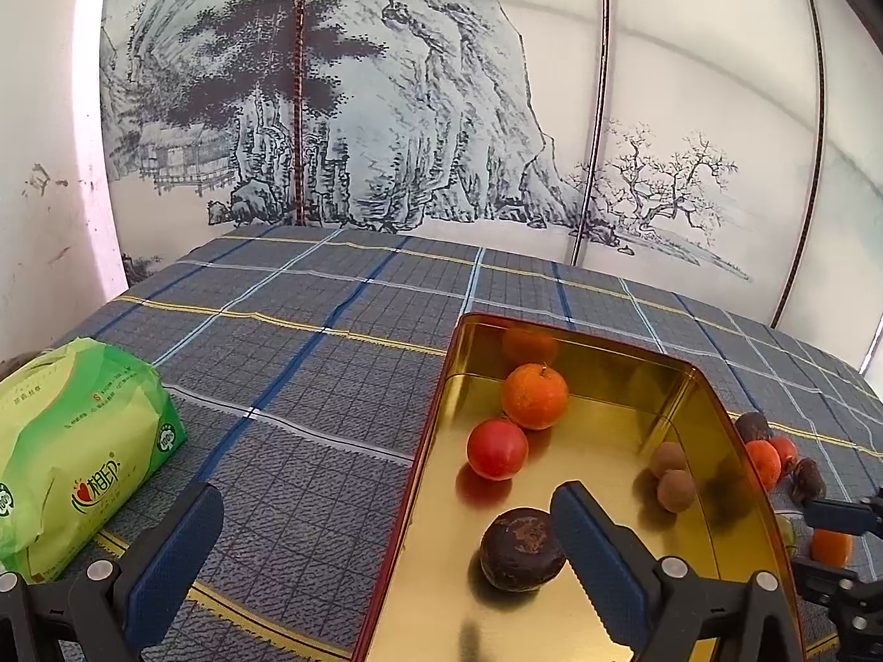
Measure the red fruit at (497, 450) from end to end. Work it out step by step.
Actual size ≈ 3.0 cm
Endpoints: (497, 418), (497, 480)
Apparent size = 480 - 418 = 62 px
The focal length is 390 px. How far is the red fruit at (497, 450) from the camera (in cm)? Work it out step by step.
Depth = focal length × actual size / apparent size = 390 × 3.0 / 62 = 18.9 cm
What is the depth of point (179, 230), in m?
0.699
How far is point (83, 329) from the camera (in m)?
0.301
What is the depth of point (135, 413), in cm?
16.1
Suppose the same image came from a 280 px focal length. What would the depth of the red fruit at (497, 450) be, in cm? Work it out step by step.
Depth = focal length × actual size / apparent size = 280 × 3.0 / 62 = 13.5 cm
